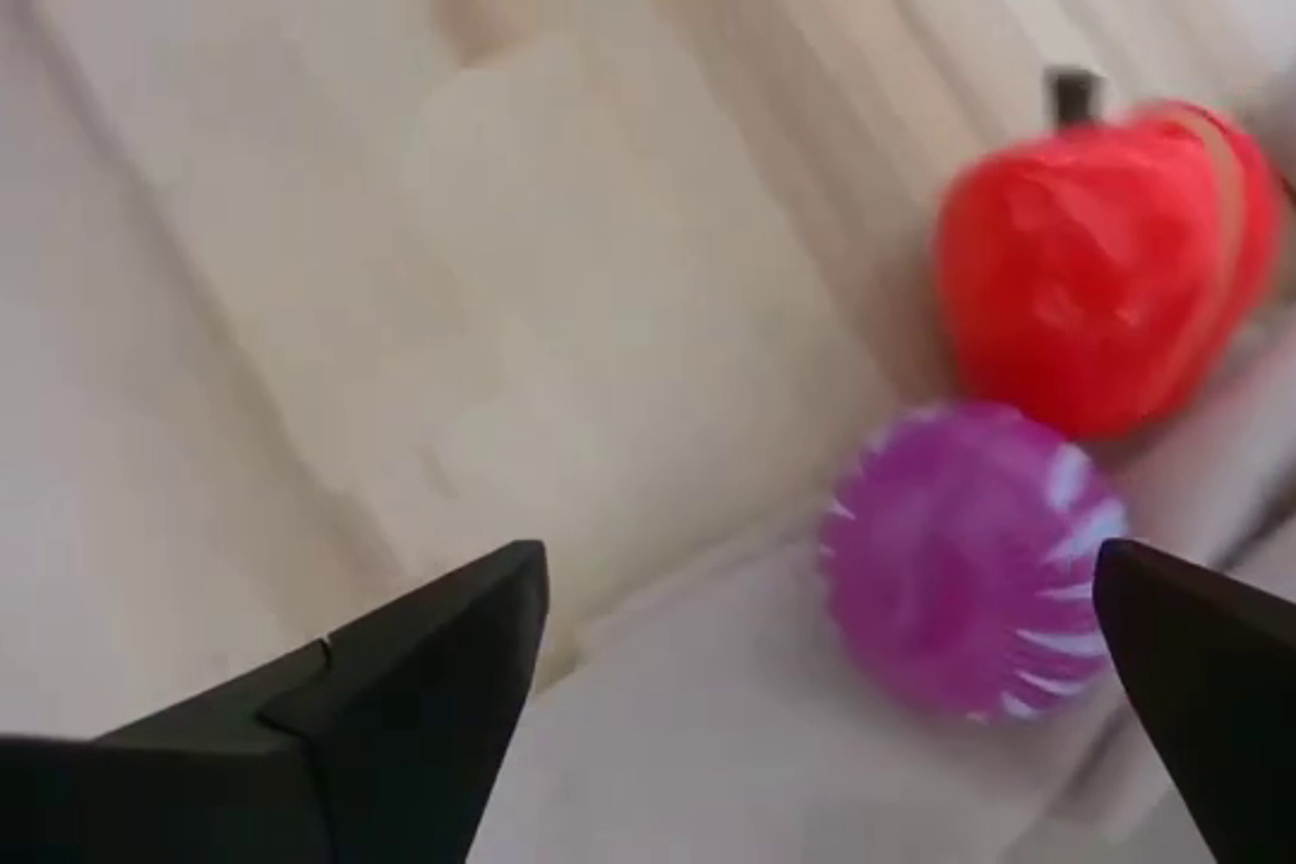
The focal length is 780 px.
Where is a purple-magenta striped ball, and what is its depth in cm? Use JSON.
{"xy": [973, 558], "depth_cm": 12.3}
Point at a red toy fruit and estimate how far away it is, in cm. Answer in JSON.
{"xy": [1102, 234], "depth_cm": 12.9}
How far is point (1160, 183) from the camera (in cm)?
12.8
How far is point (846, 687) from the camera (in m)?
0.15
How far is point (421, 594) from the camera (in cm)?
8.5
